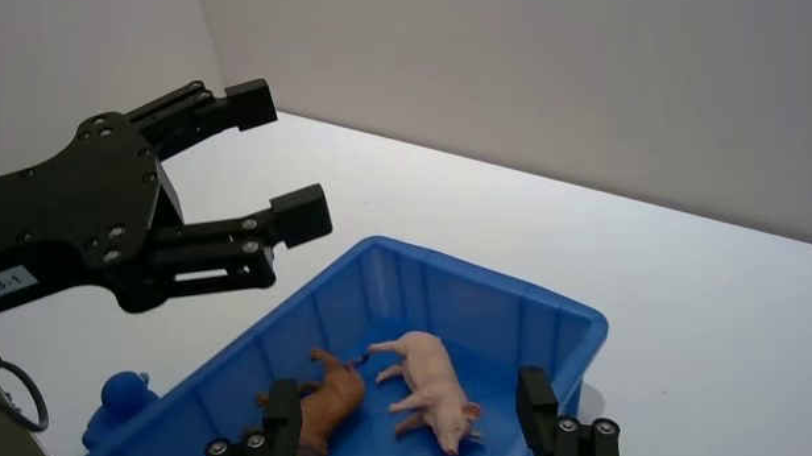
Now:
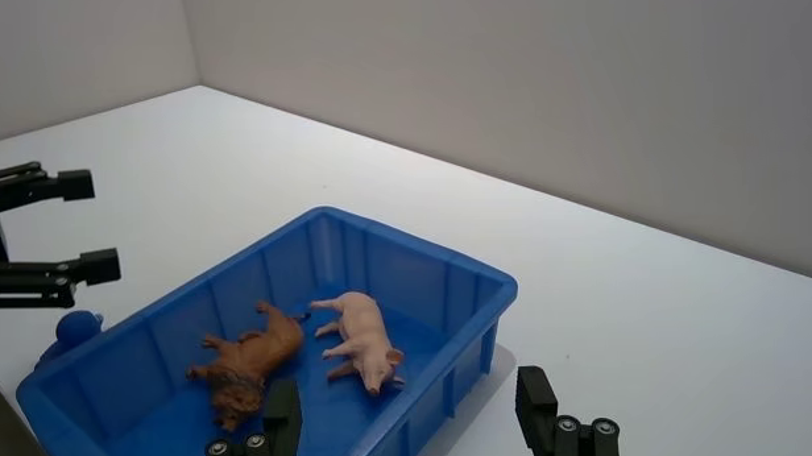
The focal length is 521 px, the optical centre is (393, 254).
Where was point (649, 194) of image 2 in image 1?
[733, 189]
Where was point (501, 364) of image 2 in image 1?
[589, 405]
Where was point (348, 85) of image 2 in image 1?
[383, 89]
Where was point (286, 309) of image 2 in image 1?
[342, 354]
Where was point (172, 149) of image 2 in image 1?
[205, 172]
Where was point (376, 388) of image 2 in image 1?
[454, 449]
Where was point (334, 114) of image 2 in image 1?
[370, 120]
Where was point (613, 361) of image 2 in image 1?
[720, 396]
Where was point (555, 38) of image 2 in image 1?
[616, 23]
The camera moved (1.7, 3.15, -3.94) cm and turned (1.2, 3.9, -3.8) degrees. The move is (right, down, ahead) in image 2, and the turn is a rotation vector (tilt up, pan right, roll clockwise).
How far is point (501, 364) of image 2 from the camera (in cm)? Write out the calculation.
Match in image 1: (589, 405)
Lens distortion: small
Corrected for the turn = (589, 405) rotated by (-1.2, -3.9, 3.8) degrees = (540, 425)
Shift in y = 425 - 364 = 61 px
Pixels from centre = 425 - 254 = 171 px
Depth = (focal length · move down - pixels from centre · move ahead) / shift = (521 · 3.15 - 171 · (-3.94)) / 61 = (1641.15 - (-673.74)) / 61 = 2314.89 / 61 = 37.9 cm
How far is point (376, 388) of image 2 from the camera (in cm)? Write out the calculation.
Match in image 1: (454, 449)
Lens distortion: small
Corrected for the turn = (454, 449) rotated by (-1.2, -3.9, 3.8) degrees = (405, 463)
Shift in y = 463 - 388 = 75 px
Pixels from centre = 463 - 254 = 209 px
Depth = (focal length · move down - pixels from centre · move ahead) / shift = (521 · 3.15 - 209 · (-3.94)) / 75 = (1641.15 - (-823.46)) / 75 = 2464.61 / 75 = 32.9 cm
